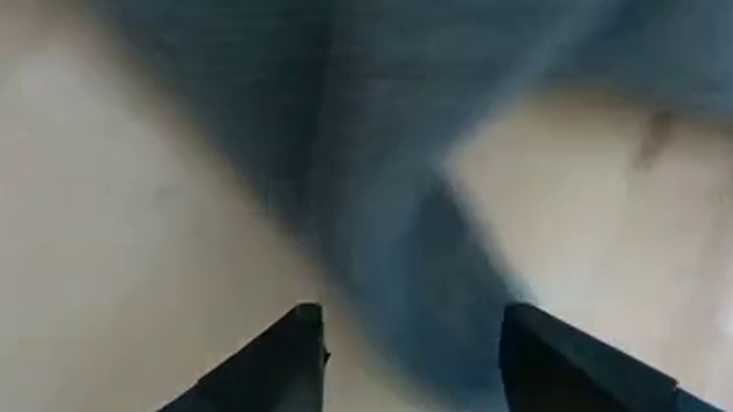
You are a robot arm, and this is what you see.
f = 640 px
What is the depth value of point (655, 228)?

6.8 in

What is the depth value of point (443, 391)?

5.3 in

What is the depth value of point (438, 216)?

5.7 in

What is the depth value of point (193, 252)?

4.9 in

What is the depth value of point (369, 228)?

5.3 in

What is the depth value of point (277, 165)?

5.3 in

